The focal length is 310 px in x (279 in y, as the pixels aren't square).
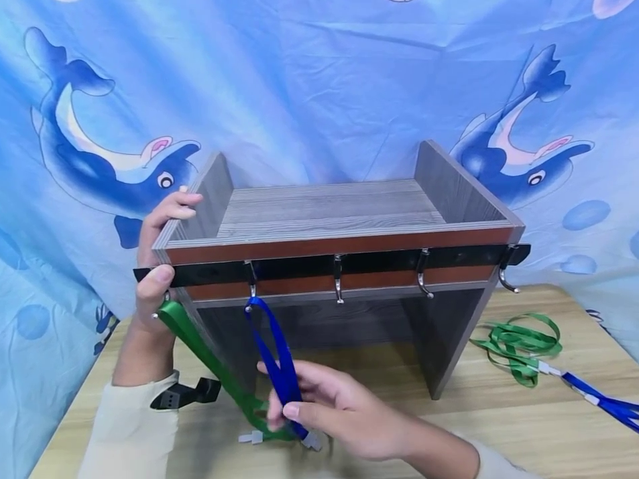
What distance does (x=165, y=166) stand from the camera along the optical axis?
1.584 ft

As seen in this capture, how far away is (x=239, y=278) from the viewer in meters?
0.284

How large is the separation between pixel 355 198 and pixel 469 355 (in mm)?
400

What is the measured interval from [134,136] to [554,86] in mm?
585

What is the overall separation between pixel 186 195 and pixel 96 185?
263mm

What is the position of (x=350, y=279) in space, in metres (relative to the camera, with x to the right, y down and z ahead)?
(0.035, 0.049, 0.348)

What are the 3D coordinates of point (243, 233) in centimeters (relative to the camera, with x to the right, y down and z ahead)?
(-9.7, -0.9, 40.1)

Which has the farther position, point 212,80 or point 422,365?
point 422,365

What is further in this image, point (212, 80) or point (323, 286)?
point (212, 80)

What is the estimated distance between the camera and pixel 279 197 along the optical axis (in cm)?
48.9

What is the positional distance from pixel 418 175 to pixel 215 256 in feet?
1.194

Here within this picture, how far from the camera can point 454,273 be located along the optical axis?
1.450 ft

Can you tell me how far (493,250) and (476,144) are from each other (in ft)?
0.825

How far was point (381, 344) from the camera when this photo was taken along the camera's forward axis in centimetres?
60.7

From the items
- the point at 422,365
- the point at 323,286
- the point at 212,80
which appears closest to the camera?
the point at 323,286

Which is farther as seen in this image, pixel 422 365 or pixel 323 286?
pixel 422 365

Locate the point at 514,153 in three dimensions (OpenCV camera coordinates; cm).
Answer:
(31.2, -15.2, 49.2)

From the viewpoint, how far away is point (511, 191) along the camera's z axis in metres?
0.537

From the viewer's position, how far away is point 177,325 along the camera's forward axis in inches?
11.11

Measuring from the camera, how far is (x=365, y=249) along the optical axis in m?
0.275

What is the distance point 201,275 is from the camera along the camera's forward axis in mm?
284

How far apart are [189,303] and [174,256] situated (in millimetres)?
68

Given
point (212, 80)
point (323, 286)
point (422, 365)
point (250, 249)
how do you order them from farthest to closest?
1. point (422, 365)
2. point (212, 80)
3. point (323, 286)
4. point (250, 249)
